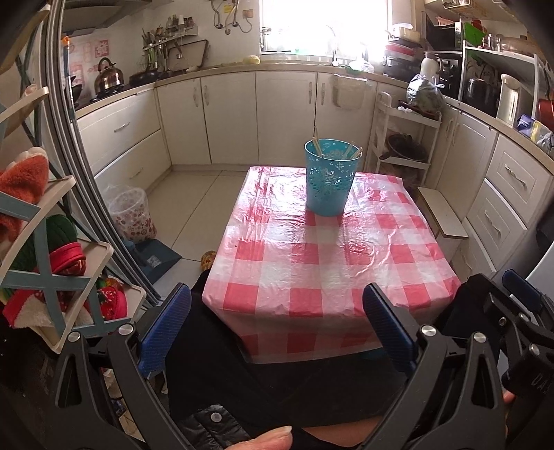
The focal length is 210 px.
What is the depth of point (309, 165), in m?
0.452
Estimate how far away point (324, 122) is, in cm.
120.6
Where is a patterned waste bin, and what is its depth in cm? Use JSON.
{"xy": [132, 215], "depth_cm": 86.0}
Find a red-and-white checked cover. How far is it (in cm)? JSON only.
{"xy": [329, 256], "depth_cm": 42.1}
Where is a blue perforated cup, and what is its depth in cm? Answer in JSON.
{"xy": [331, 177], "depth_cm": 43.3}
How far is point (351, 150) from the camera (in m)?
0.480
